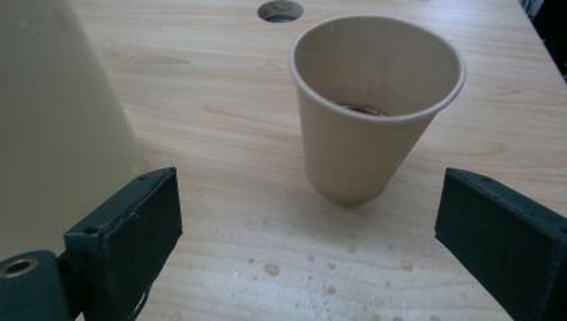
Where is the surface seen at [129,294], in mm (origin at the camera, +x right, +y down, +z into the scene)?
(-34, 30, 65)

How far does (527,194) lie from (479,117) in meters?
0.07

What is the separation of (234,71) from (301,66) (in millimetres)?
128

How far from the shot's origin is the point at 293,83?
0.24 metres

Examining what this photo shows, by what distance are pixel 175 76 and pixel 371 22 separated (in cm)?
17.1

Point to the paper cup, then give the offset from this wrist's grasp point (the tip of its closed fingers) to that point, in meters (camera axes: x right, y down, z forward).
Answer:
(376, 100), offset (0.049, -0.043, 0.067)

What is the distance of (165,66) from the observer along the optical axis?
0.26 meters

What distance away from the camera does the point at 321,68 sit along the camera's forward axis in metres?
0.16

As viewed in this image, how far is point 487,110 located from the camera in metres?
0.22

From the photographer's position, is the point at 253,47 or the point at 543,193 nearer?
the point at 543,193

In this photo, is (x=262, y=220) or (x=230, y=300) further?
(x=262, y=220)

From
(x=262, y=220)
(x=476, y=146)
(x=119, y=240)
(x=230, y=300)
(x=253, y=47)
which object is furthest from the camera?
(x=253, y=47)

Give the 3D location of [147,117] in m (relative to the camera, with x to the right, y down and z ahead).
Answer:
(-0.103, -0.033, 0.221)

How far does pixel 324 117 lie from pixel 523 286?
0.254 feet

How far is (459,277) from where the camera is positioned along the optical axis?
14.8 centimetres

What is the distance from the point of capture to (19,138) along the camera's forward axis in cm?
10.3

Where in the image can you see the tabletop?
(201,86)

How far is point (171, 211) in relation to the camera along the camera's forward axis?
8.4 cm

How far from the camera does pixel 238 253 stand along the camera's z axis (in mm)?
158
